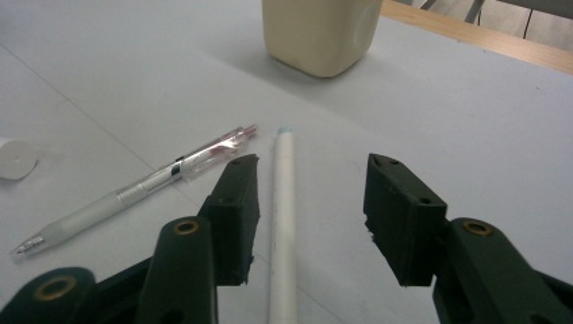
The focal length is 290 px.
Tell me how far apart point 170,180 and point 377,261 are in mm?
130

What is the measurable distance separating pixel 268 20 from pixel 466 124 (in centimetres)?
17.6

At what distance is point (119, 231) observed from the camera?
0.530 feet

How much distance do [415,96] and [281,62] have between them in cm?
12.0

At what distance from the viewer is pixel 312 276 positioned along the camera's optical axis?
148 mm

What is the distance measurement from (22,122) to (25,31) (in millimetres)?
153

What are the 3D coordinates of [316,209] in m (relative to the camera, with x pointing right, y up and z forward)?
(0.018, -0.028, 0.172)

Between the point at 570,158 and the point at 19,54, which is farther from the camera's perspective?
the point at 19,54

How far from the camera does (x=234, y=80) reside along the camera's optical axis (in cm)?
25.2

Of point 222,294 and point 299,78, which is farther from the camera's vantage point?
point 299,78

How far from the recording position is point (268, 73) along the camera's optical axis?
25.9 centimetres

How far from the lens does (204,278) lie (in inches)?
2.13

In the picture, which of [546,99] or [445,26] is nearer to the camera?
[546,99]

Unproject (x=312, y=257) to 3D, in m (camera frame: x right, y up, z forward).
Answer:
(0.014, -0.050, 0.154)

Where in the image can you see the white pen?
(283, 223)

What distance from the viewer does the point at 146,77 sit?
0.831ft

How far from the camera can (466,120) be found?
0.225 m

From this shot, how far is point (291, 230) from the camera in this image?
0.157 meters
